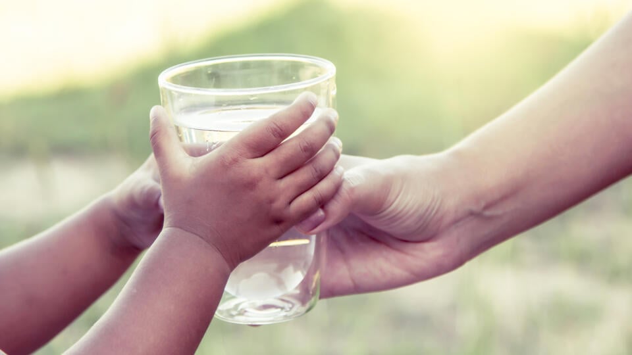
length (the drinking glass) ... 12.7 centimeters
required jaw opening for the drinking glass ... 7.4 centimeters
